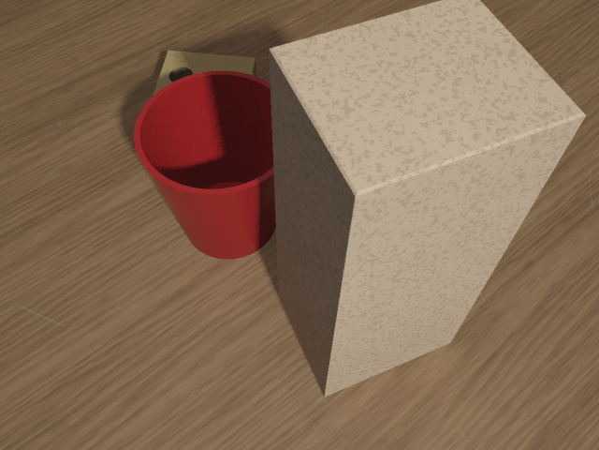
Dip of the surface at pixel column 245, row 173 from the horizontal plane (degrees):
81
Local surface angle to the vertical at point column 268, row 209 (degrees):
9
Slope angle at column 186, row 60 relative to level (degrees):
0
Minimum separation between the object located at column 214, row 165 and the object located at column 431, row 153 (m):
0.020
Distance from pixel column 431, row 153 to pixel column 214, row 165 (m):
0.220
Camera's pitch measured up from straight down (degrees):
33
